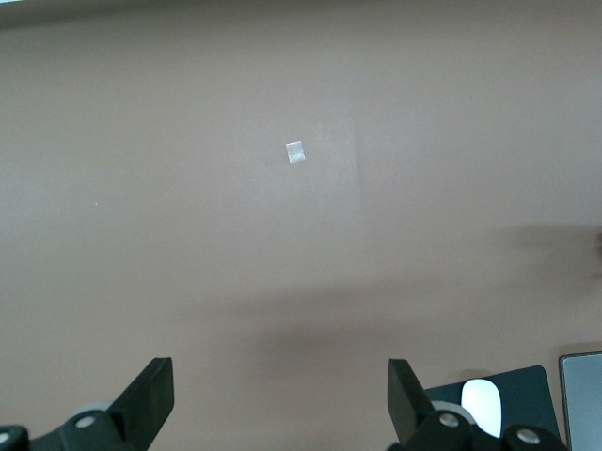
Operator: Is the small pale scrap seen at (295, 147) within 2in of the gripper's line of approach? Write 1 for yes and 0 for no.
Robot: 0
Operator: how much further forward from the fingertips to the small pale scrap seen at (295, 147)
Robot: About 40.8cm.
